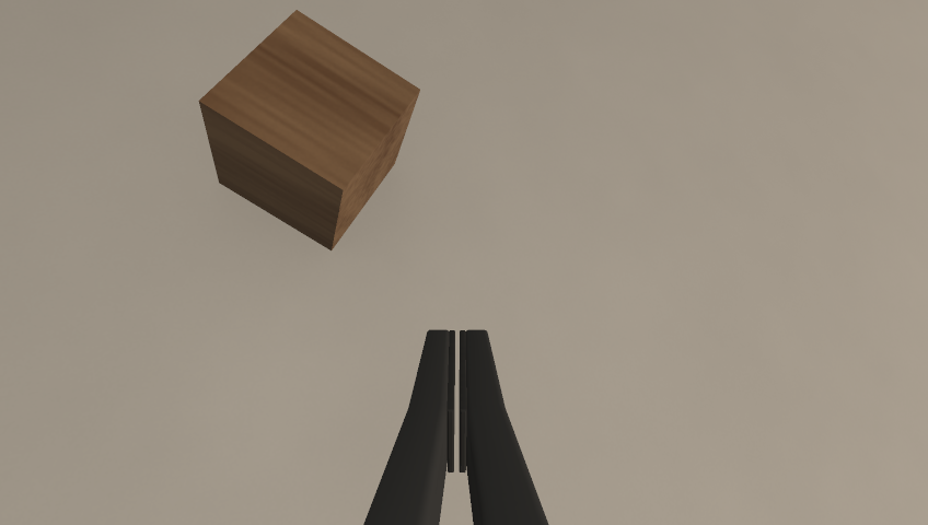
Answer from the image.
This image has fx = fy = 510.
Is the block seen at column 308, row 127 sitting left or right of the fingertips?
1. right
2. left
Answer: 2.
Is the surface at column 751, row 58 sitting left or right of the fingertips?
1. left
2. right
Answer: 2.
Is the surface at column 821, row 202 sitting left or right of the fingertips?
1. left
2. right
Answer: 2.
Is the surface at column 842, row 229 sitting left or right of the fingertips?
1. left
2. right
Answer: 2.
